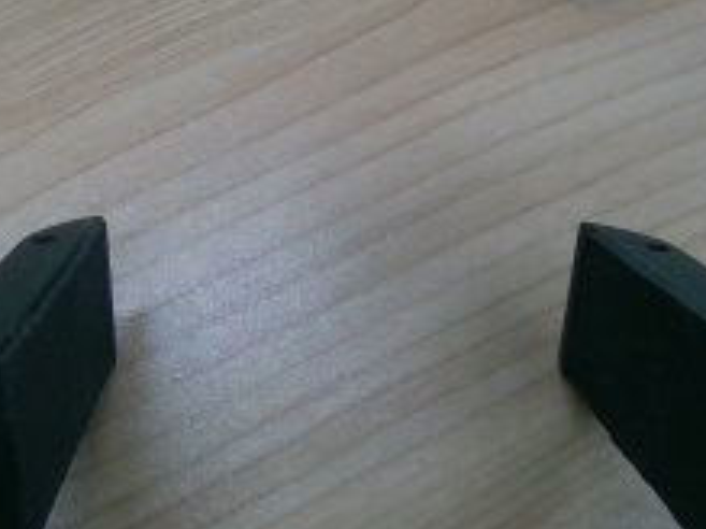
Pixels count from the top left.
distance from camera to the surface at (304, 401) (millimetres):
105
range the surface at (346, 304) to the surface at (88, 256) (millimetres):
44
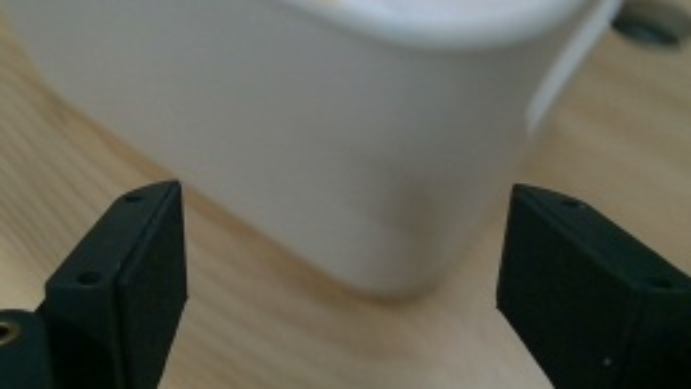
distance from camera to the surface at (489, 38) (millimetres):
123
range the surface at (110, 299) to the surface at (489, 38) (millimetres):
92
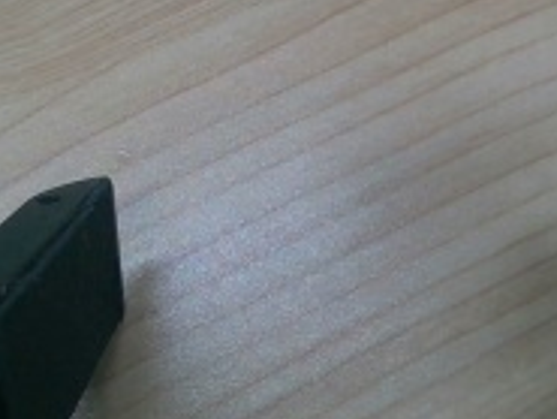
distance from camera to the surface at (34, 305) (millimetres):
69
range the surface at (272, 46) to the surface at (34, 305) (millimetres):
76
